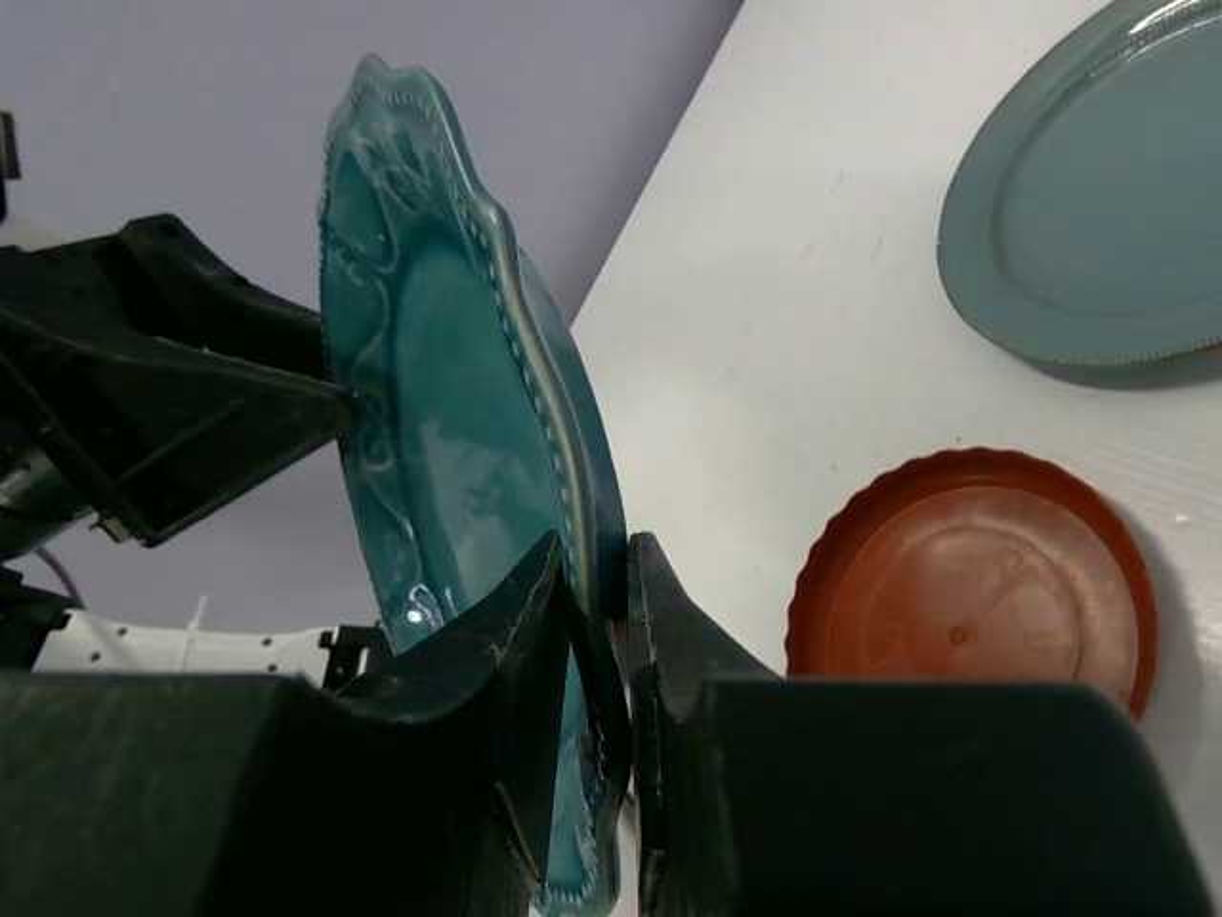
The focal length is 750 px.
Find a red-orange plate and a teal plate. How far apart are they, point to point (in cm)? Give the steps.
Red-orange plate: at (978, 564), depth ≈ 34.8 cm
Teal plate: at (472, 449), depth ≈ 22.5 cm
Offset across the image ≈ 21.7 cm
Depth offset = 34.8 - 22.5 = 12.3 cm
Distance = √(offset across the image² + depth offset²) = √(21.7² + 12.3²) = 24.9 cm
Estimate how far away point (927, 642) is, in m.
0.352
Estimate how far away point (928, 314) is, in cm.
43.0
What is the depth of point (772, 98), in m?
0.663
